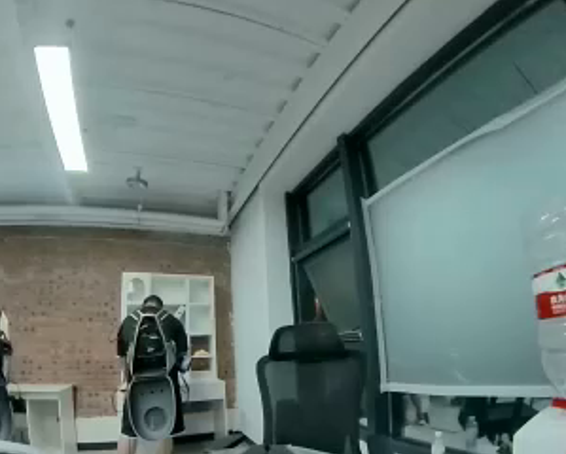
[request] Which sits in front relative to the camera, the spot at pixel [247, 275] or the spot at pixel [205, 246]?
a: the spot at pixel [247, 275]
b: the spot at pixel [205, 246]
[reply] a
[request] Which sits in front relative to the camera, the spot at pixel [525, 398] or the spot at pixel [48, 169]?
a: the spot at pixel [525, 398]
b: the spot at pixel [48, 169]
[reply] a
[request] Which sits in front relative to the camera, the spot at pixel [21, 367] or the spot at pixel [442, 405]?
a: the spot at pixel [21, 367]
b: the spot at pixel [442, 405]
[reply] b
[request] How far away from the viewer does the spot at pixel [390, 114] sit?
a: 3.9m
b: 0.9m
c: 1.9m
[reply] c
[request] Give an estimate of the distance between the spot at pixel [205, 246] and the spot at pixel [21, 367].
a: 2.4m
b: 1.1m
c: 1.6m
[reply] a
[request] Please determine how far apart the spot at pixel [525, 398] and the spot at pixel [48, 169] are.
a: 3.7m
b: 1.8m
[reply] a
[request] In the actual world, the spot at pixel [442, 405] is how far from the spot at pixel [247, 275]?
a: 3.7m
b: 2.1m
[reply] b
